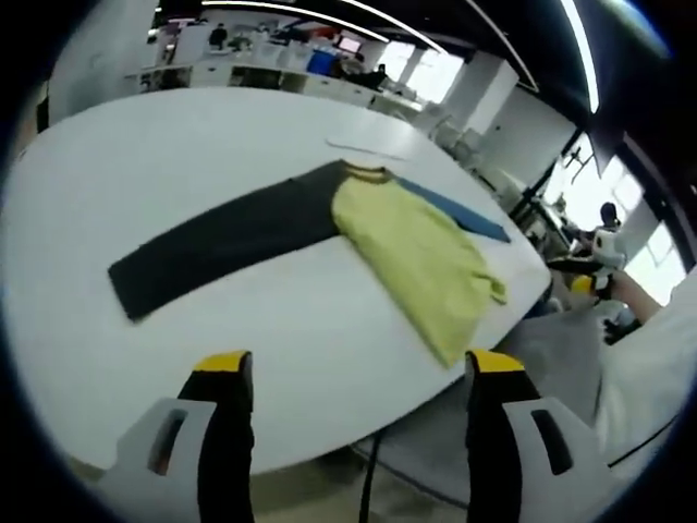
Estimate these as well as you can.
What's the straight distance from the surface at (452, 315) over to the surface at (436, 150) in cm? Reply in plain English. The Euclidean distance from the surface at (452, 315) to the surface at (436, 150) measures 96.6 centimetres.
What's the straight distance from the surface at (381, 411) over to the surface at (478, 118) in cm? Reply in plain English. The Euclidean distance from the surface at (381, 411) to the surface at (478, 118) measures 479.8 centimetres.
What's the straight distance from the surface at (328, 314) over to the surface at (404, 65) in cm? Reply in plain English. The Euclidean distance from the surface at (328, 314) to the surface at (404, 65) measures 710.3 centimetres.
how far away is the surface at (478, 118) from the camera in this shot
[cm] Reply in plain English. Seen from the camera, the surface at (478, 118) lies at a depth of 338.0 centimetres.
At what distance from the camera does the surface at (452, 315) appear in cm? Reply in plain English. The distance between the lens and the surface at (452, 315) is 29.3 centimetres.
depth check: the surface at (381, 411) vs the surface at (411, 72), which is farther
Reply in plain English. When the surface at (381, 411) and the surface at (411, 72) are compared by camera distance, the farther is the surface at (411, 72).
